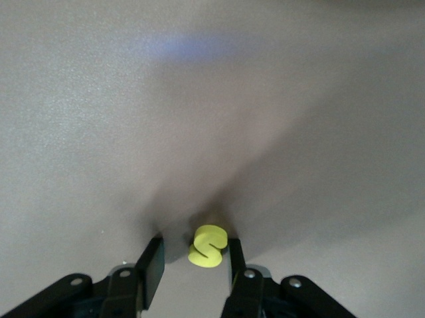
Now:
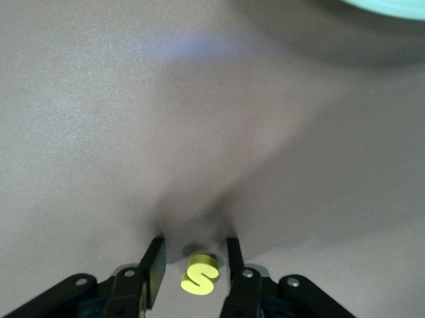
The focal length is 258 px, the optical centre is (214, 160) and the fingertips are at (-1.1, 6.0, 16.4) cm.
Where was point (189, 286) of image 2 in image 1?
[196, 258]
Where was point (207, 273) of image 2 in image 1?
[215, 244]
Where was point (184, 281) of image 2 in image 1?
[191, 253]
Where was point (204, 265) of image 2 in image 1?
[212, 235]
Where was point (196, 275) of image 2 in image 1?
[204, 245]
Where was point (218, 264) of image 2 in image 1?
[225, 236]
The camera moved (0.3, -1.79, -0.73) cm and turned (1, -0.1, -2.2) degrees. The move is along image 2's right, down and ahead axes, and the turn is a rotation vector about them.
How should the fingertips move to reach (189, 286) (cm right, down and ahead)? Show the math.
In image 1: (196, 258)
Lens distortion: small
Without the rotation = (196, 258) rotated by (-1, 0.1, 2.2) degrees = (192, 262)
Parallax in y = 262 - 286 = -24 px
Pixels from centre = 262 - 160 = 102 px
Depth = (focal length * move down - pixels from centre * move ahead) / parallax = (258 * (-1.79) - 102 * (-0.73)) / (-24) = (-461.82 - (-74.46)) / (-24) = -387.36 / (-24) = 16.1 cm
Right of the camera = (x - centre x) * depth / focal length = (189 - 214) * 16.1 / 258 = -1.6 cm
Down from the camera = (y - centre y) * depth / focal length = (286 - 160) * 16.1 / 258 = 7.9 cm
Offset = (right, down, depth) - fingertips = (-1.6, 7.9, 16.1) - (-1.1, 6.0, 16.4) = (-0.5, 1.9, -0.3) cm
Is that point where the fingertips would close? no
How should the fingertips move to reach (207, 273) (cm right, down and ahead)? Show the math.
In image 1: (215, 244)
Lens distortion: small
Without the rotation = (215, 244) rotated by (-1, 0.1, 2.2) degrees = (212, 249)
Parallax in y = 249 - 273 = -24 px
Pixels from centre = 249 - 160 = 89 px
Depth = (focal length * move down - pixels from centre * move ahead) / parallax = (258 * (-1.79) - 89 * (-0.73)) / (-24) = (-461.82 - (-64.97)) / (-24) = -396.85 / (-24) = 16.5 cm
Right of the camera ≈ -0.4 cm
Down from the camera ≈ 7.4 cm
Offset = (right, down, depth) - fingertips = (-0.4, 7.4, 16.5) - (-1.1, 6.0, 16.4) = (0.7, 1.4, 0.1) cm
Is that point where the fingertips would close? maybe
